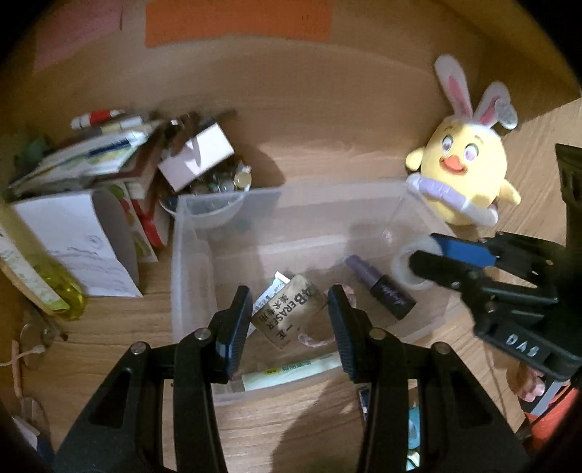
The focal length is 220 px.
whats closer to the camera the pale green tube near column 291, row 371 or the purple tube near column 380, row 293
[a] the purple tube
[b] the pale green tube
b
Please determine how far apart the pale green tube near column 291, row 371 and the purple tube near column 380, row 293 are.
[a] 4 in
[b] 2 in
a
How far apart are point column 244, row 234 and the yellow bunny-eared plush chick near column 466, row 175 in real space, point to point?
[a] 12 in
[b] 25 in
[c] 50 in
a
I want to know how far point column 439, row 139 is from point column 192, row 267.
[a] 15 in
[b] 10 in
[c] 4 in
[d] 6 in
a
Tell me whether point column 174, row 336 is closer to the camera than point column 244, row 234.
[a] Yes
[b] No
a
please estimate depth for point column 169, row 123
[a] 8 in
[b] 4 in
a
